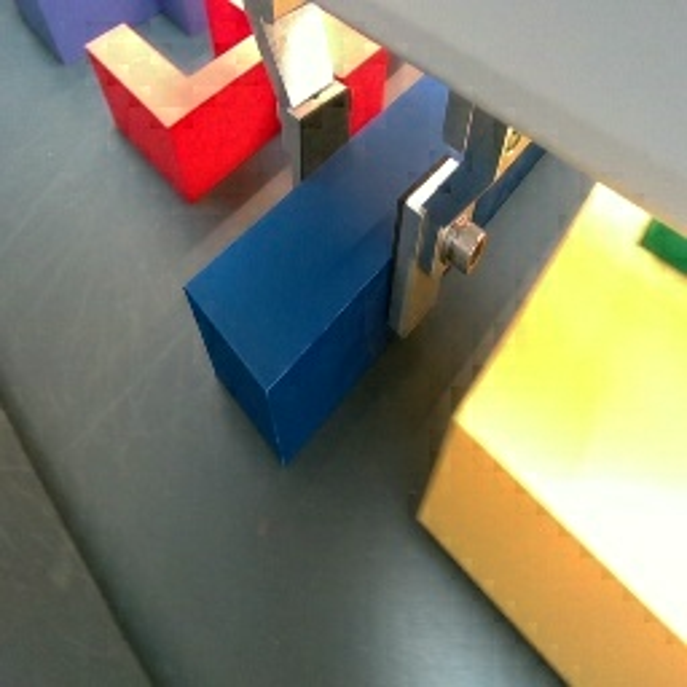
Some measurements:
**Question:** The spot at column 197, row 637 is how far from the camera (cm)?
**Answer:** Roughly 11 cm.

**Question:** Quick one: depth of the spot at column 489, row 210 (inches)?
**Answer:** 7 in.

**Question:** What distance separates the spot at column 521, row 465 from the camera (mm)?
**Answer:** Depth: 77 mm.

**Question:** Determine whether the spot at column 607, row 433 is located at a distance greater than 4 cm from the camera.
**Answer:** Yes.

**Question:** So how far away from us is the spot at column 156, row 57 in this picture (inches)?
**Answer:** I'd estimate 7 in.

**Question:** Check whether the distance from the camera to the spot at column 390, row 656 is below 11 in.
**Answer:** Yes.

